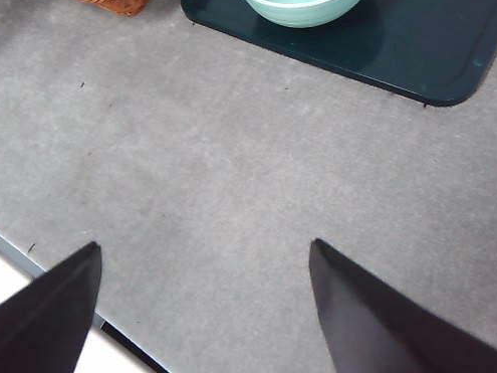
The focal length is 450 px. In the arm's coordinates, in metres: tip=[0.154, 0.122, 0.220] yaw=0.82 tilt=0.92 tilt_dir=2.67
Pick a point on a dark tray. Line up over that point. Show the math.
Dark tray: at (421, 39)
Spot straight below the gripper: (309, 336)
Gap right in the picture ≈ 0.108 m
Gap up in the picture ≈ 0.209 m
Picture right, in the arm's axes = (cos(yaw), sin(yaw)) = (cos(0.82), sin(0.82)) = (0.682, 0.731)
Picture up, in the arm's axes = (-sin(yaw), cos(yaw)) = (-0.731, 0.682)
Move = gap right * picture right + gap up * picture up = 0.108 * (0.682, 0.731) + 0.209 * (-0.731, 0.682) = (-0.079, 0.221) m
New position = tip + move = (0.154, 0.122) + (-0.079, 0.221) = (0.075, 0.343) m
Length of the move = sqrt((-0.079)^2 + 0.221^2) = 0.235 m
Already lined up (within 0.02 m)? 0.235 >= 0.02, so no
